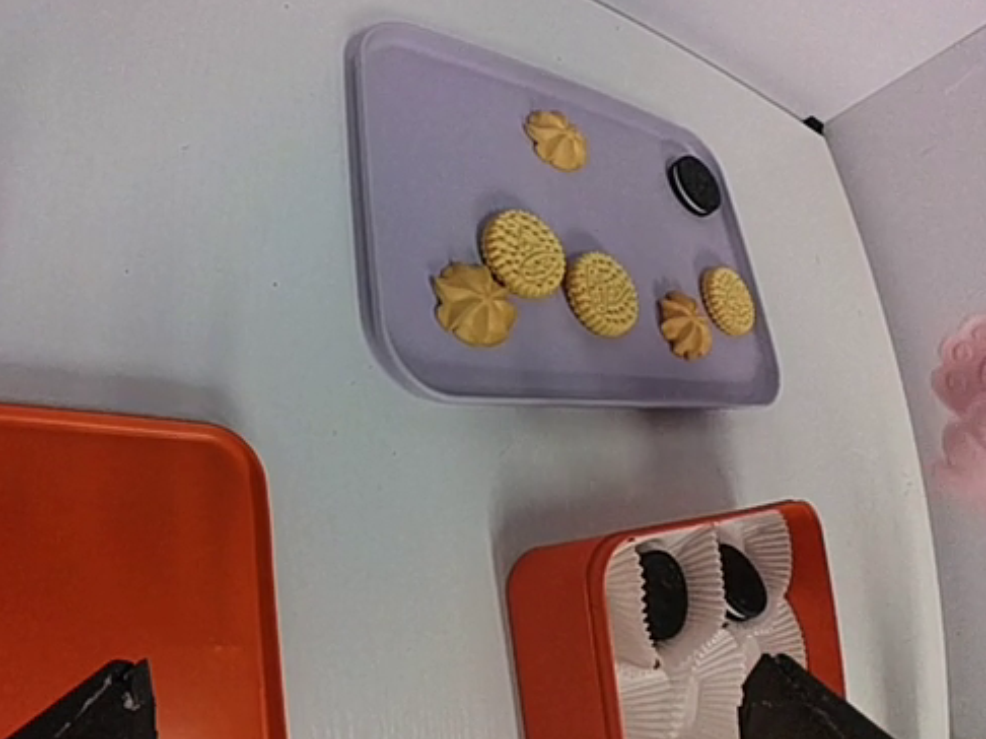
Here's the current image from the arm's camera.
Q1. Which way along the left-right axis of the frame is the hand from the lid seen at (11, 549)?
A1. right

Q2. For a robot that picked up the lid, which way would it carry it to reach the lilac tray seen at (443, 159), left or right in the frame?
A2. right

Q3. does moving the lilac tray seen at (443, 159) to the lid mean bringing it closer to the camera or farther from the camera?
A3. closer

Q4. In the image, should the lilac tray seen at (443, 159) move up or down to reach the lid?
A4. down

